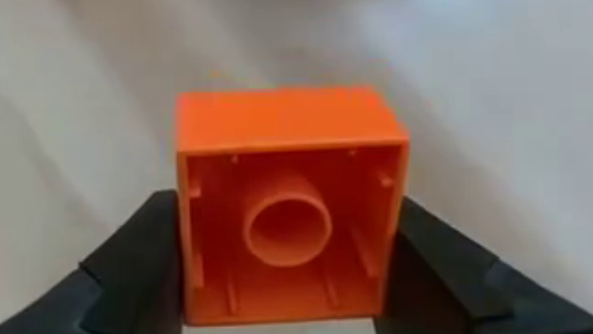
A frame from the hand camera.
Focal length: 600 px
Input: Let me know the depth of the orange-red block located at (291, 181). (in centimeters)
Output: 8.5 cm
Input: Which one is farther, camera-wise: the point at (269, 240) or the point at (34, 333)?
Output: the point at (269, 240)
Input: Give me the direct distance from the point at (78, 152) to the point at (39, 87). (in centimeters)
Output: 3.1 cm
Input: Estimate the camera's range to the point at (279, 56). (in centimeters)
Output: 21.7 cm
Input: what is distance between the orange-red block located at (291, 181) and the point at (34, 333)
(in centimeters)
Output: 4.0 cm
Input: Find the distance between the point at (78, 152) and the camera. (in centimeters)
Output: 22.8 cm
Input: Has the point at (509, 214) got more than 50 cm of space between it and the camera? True or false?
Output: false
